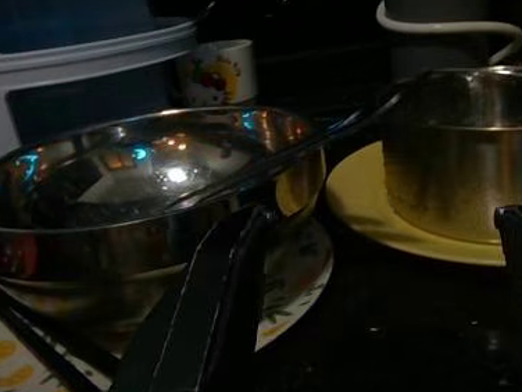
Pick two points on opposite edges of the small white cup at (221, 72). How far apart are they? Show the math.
Physical span ≈ 7.3 cm
Endpoints: (181, 76), (254, 69)
Apparent span = √((254 - 181)² + (76 - 69)²) = 73 px
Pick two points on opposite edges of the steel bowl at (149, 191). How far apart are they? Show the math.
Physical span ≈ 16.2 cm
Endpoints: (0, 286), (277, 110)
Apparent span = √((277 - 0)² + (286 - 110)²) = 328 px
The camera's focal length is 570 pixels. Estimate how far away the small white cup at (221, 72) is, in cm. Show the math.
Distance = focal length × physical span / apparent span = 570 × 7.3 / 73 = 57.0 cm
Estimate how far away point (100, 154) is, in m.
0.332
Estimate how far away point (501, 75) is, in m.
0.391
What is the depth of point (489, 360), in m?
0.228
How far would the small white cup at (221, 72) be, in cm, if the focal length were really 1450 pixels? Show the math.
Distance = focal length × physical span / apparent span = 1450 × 7.3 / 73 = 145.0 cm
